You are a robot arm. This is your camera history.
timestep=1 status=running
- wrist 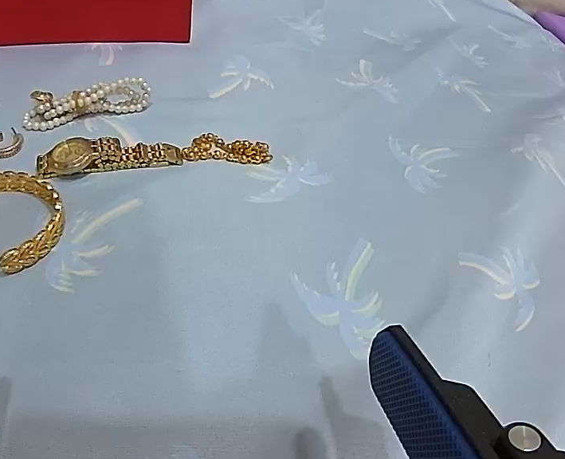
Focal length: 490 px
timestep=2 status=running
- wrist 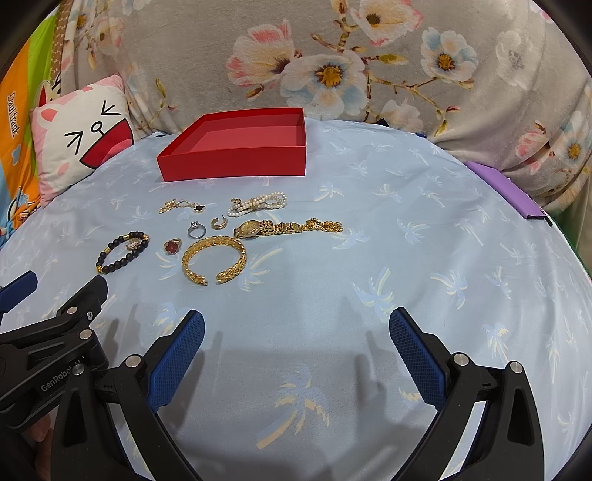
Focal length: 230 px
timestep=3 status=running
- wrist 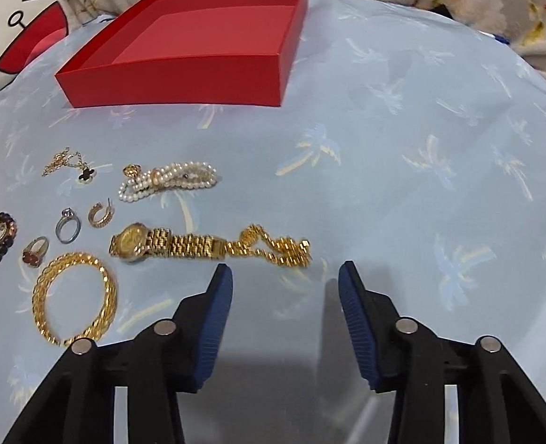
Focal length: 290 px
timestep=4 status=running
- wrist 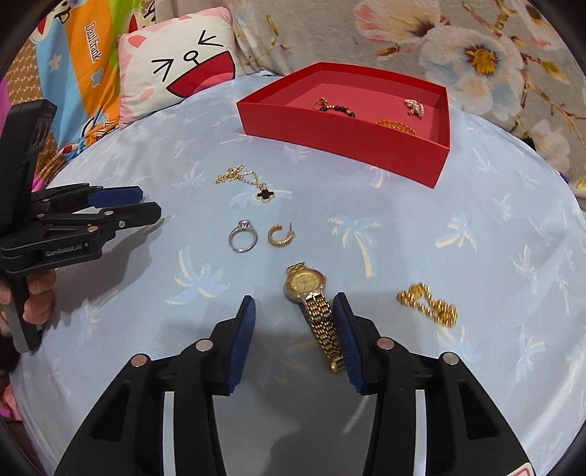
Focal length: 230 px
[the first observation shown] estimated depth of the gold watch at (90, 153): 20.9 centimeters
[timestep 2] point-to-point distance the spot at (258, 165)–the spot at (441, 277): 28.1 centimeters
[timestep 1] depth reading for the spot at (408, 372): 10.1 centimeters
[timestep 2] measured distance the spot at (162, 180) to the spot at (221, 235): 22.7 centimeters
